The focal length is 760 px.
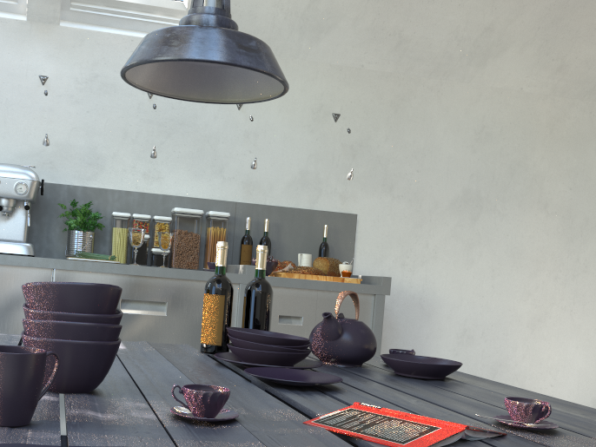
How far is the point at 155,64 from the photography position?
207 centimetres

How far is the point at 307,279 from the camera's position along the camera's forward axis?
4.08 metres

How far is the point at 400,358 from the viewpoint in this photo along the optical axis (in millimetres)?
2299

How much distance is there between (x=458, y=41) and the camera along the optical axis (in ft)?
15.9

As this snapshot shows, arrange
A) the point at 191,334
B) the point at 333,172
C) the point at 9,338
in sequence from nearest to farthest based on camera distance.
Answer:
1. the point at 9,338
2. the point at 191,334
3. the point at 333,172

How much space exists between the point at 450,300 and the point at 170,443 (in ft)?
13.4

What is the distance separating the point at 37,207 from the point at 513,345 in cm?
313

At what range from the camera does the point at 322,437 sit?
118cm

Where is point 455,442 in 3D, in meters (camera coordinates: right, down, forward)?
(0.26, 0.36, 1.27)

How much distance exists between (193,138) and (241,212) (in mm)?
515

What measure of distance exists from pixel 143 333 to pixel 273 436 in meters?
2.77

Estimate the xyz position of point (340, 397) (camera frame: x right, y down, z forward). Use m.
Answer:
(0.09, 0.38, 1.65)

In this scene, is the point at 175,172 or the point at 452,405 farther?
the point at 175,172

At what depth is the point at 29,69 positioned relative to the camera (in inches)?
167

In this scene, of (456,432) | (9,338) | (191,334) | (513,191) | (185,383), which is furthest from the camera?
(513,191)

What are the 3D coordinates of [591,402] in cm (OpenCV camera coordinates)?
(195, 121, 526)

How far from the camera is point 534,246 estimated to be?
517cm

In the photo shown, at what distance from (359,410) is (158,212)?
3.20 m

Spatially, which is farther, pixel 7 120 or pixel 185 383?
pixel 7 120

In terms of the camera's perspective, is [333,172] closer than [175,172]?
No

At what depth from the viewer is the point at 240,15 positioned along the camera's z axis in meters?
4.46

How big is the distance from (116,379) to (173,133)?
3.03 m

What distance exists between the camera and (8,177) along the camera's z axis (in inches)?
149
